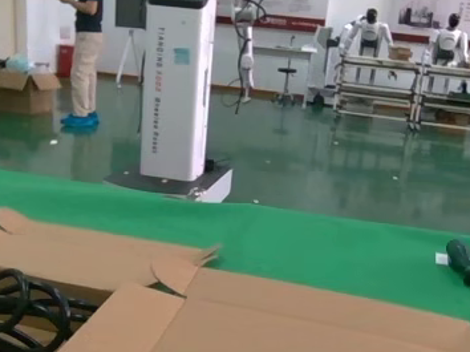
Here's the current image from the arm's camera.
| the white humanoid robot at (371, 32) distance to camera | 6461 mm |
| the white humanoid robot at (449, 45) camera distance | 6440 mm |
